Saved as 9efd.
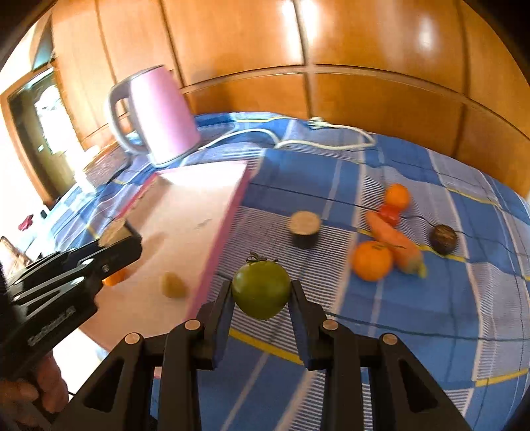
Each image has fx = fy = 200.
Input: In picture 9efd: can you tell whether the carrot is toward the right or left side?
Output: right
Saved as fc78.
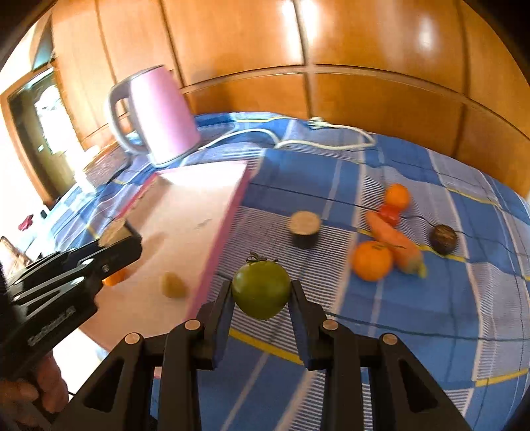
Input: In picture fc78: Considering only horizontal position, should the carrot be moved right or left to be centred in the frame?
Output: left
